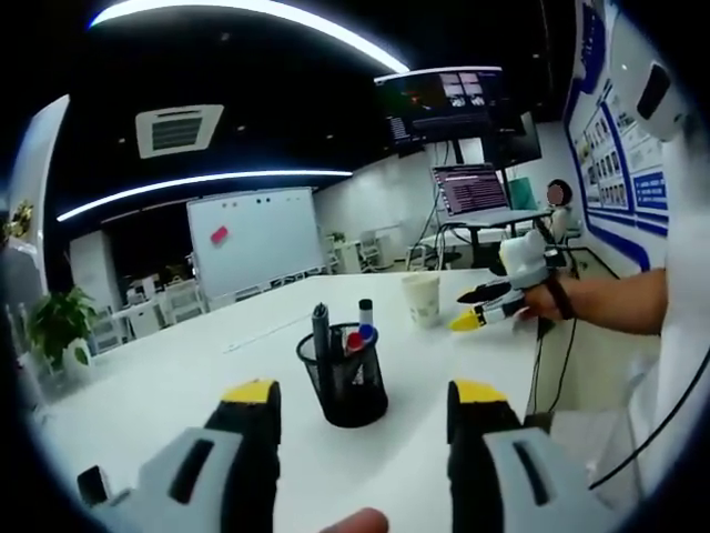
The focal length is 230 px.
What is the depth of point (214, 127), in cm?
182.2
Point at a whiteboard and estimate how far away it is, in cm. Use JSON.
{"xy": [255, 239], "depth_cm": 133.3}
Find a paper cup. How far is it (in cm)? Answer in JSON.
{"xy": [419, 285], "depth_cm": 40.0}
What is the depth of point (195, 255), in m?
1.066
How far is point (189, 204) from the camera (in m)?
1.029
